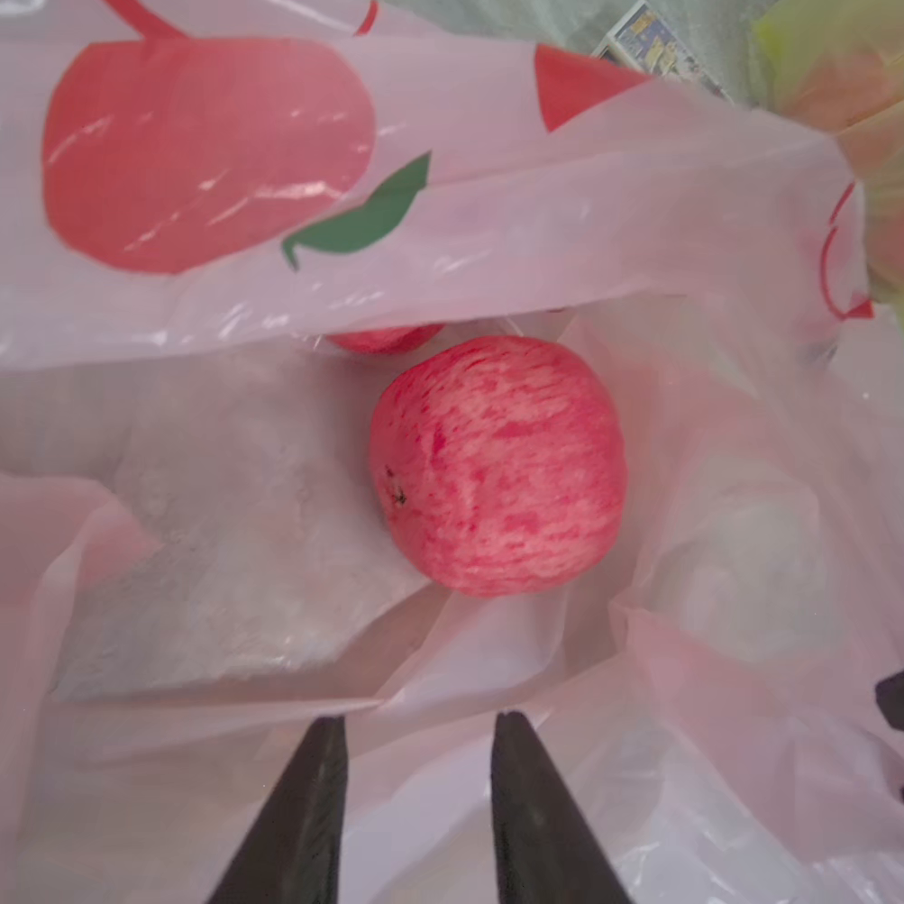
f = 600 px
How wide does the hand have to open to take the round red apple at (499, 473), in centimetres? Approx. 7.6 cm
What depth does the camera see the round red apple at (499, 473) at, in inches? Approx. 6.7 in
